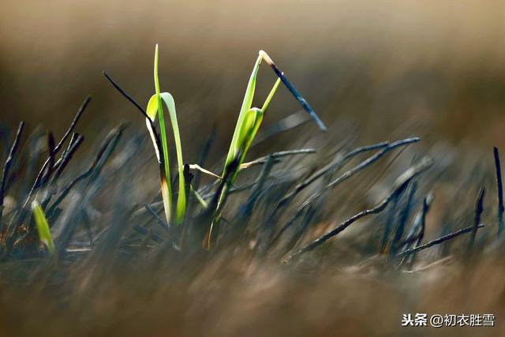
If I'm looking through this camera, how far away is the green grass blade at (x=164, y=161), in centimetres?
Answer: 27.1 cm.
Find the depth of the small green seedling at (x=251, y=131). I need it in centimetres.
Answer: 27.4 cm.
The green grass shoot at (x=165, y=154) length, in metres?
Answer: 0.065 m.
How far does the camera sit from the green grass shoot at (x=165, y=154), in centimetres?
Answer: 27.0 cm.
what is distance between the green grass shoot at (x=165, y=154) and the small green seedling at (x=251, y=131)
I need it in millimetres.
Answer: 32 mm.
